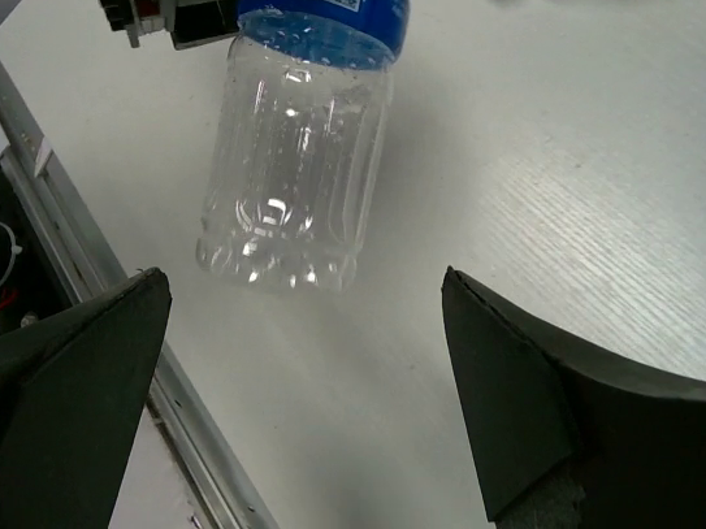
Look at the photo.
Question: Measured only along the gripper's pointing direction, how far away from the fingertips is the bottle at (313,53), in metres? Round it. Return JSON.
Answer: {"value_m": 0.08}

